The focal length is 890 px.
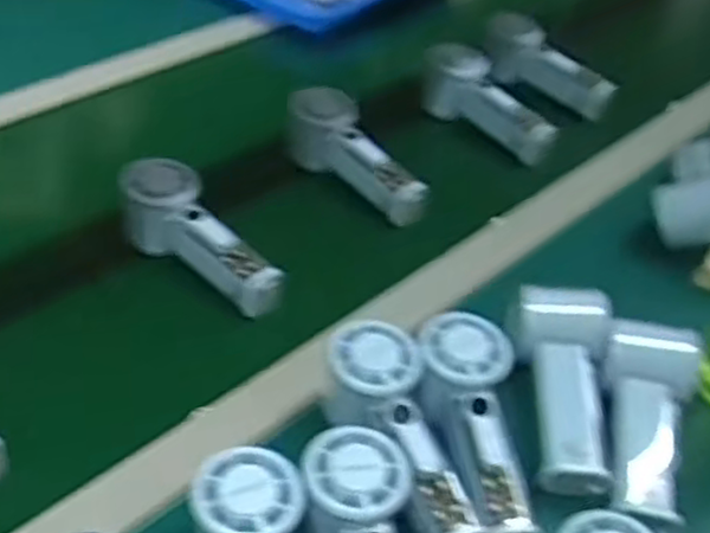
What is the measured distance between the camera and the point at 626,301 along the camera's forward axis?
2.510 feet

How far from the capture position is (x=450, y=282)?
2.262 ft

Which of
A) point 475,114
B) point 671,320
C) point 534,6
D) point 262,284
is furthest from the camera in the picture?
point 534,6

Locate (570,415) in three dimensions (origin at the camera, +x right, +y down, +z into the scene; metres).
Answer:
(0.135, 0.093, 0.559)

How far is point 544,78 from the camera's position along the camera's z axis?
2.911 ft

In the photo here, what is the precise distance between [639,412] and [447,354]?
13.2 centimetres

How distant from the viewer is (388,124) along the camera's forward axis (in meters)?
0.927

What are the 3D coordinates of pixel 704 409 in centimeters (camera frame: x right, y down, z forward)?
(25.3, 10.3, 65.0)

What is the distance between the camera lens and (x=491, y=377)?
1.810 ft

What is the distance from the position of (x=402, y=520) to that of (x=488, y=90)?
0.464 meters

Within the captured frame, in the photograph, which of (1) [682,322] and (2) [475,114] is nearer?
(1) [682,322]

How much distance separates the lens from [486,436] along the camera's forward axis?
527mm

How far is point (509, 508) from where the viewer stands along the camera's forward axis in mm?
504

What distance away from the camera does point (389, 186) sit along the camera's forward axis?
0.739 metres

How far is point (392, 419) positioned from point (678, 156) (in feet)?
1.446

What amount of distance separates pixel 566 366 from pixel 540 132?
30.9cm

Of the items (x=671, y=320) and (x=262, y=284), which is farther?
(x=671, y=320)

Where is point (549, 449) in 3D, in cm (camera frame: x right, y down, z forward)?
(12.2, 11.4, 55.7)

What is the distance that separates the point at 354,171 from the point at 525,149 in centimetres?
17.8

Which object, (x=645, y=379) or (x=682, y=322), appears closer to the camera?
(x=645, y=379)

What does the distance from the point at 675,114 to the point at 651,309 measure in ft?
0.835

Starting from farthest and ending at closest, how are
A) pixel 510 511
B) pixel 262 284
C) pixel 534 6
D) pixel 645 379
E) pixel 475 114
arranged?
pixel 534 6, pixel 475 114, pixel 262 284, pixel 645 379, pixel 510 511

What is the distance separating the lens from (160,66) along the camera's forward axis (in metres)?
0.949
